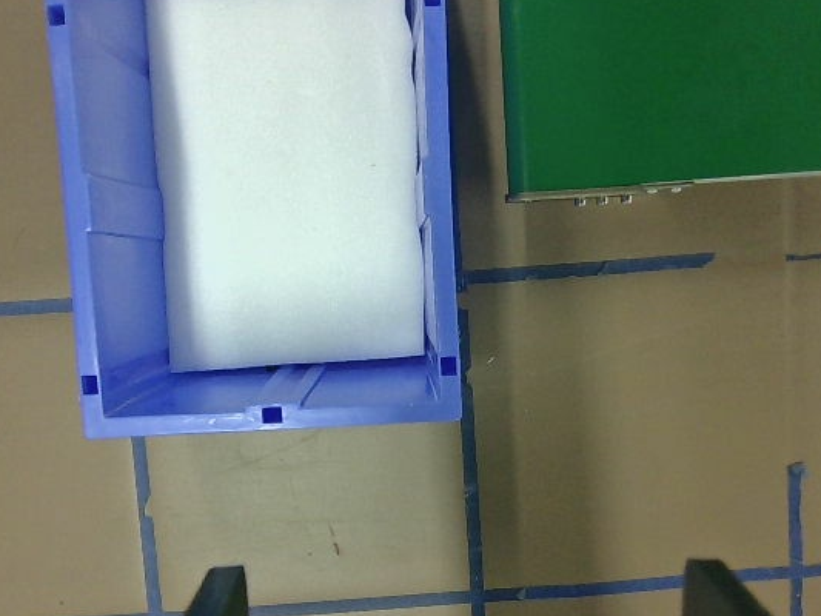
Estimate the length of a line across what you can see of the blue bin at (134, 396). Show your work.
Actual size ≈ 20.2 cm
Edges: (64, 196), (451, 181)
Apparent size = sqrt((451 - 64)^2 + (196 - 181)^2) = 387 px
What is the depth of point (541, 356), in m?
0.520
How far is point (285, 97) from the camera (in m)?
0.469
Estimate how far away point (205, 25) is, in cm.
46.4
